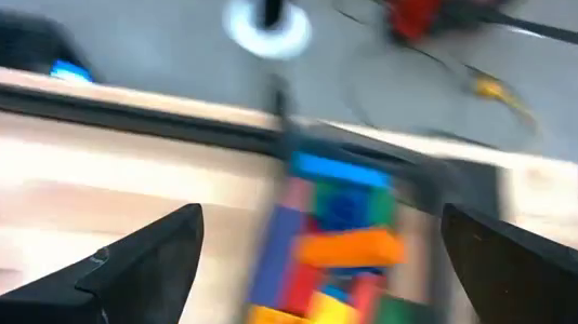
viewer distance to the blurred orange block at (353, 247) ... 26 cm
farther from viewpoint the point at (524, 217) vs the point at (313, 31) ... the point at (313, 31)
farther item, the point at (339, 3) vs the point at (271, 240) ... the point at (339, 3)
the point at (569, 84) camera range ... 149 cm
